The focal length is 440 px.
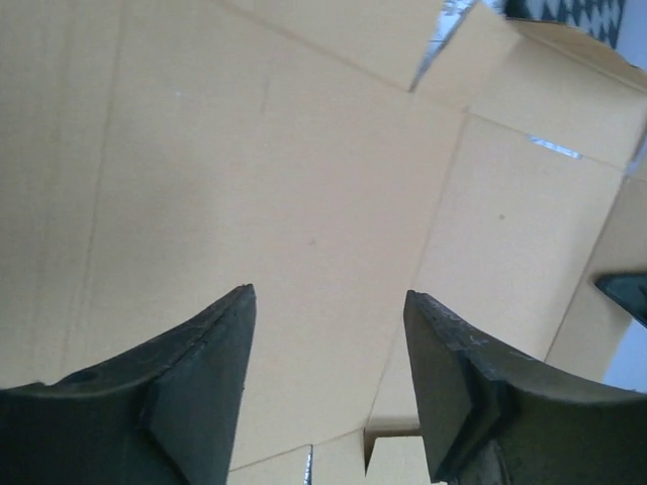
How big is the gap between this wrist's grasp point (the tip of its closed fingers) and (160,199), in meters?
0.112

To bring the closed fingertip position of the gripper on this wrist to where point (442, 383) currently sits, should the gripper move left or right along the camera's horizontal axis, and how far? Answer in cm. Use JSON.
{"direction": "right", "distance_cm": 2.5}

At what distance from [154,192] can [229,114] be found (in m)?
0.054

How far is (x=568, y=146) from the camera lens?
0.354 m

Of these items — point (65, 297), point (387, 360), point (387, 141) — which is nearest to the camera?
point (65, 297)

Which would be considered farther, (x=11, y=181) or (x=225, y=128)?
(x=225, y=128)

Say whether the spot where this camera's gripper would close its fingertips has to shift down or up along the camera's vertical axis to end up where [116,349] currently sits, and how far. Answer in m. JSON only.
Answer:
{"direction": "down", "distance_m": 0.033}

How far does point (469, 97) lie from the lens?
304mm

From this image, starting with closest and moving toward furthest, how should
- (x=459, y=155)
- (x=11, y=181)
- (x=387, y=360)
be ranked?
(x=11, y=181) → (x=459, y=155) → (x=387, y=360)

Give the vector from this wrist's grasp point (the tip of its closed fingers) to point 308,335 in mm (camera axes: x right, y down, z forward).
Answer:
(-13, 43, 146)

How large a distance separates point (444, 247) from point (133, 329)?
22.4 centimetres

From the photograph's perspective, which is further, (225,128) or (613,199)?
(613,199)

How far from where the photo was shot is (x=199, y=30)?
204 millimetres

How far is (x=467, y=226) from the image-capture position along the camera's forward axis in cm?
33.9

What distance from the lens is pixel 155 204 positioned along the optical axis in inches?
8.36

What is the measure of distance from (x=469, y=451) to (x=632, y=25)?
2.870ft

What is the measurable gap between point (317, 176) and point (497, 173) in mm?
162

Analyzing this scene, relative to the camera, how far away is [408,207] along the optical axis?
1.005 feet

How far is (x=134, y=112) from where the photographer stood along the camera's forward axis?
196 millimetres

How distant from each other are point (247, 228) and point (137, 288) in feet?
0.209

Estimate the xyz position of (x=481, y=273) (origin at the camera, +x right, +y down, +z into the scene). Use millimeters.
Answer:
(133, 26, 359)

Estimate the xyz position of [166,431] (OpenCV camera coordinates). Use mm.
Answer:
(-26, 32, 73)

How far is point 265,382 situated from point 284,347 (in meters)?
0.026

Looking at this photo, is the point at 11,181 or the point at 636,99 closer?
the point at 11,181

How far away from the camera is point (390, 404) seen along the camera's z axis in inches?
14.75

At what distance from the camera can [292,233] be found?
0.861 feet

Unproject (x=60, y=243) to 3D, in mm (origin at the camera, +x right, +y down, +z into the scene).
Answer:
(-117, 0, 195)
